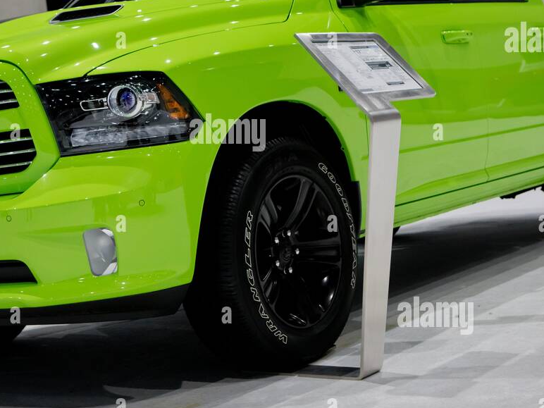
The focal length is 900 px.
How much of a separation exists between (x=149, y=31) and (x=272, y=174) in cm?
62

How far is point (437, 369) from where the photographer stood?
3087 millimetres

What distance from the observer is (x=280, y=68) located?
3057mm

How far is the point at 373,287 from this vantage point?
3.01 meters

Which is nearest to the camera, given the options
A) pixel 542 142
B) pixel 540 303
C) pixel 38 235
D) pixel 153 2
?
pixel 38 235

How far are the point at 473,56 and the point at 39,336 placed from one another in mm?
2477

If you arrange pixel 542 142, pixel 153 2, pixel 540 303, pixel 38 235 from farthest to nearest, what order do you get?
pixel 542 142 → pixel 540 303 → pixel 153 2 → pixel 38 235

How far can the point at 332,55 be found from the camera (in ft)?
9.67

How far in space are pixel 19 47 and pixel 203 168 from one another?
0.70m

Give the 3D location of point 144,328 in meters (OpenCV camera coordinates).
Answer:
(-0.61, 0.59, 4.31)

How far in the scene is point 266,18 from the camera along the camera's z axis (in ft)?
10.4

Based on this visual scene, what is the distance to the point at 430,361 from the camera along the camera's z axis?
320cm

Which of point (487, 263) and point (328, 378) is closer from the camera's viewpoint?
point (328, 378)

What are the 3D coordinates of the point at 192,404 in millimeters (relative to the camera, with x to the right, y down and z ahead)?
(-257, 647, 2926)

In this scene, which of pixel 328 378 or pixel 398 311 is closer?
pixel 328 378

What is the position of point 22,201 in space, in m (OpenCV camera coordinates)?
(-0.74, -0.01, 2.65)

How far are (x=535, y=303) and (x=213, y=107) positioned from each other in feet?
6.32

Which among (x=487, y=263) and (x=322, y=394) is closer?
(x=322, y=394)

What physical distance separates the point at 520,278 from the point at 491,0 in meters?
1.43

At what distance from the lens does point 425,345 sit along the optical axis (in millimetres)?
3423

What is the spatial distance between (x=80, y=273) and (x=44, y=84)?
22.8 inches

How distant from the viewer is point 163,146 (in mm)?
2658

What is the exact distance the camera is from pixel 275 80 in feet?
9.93
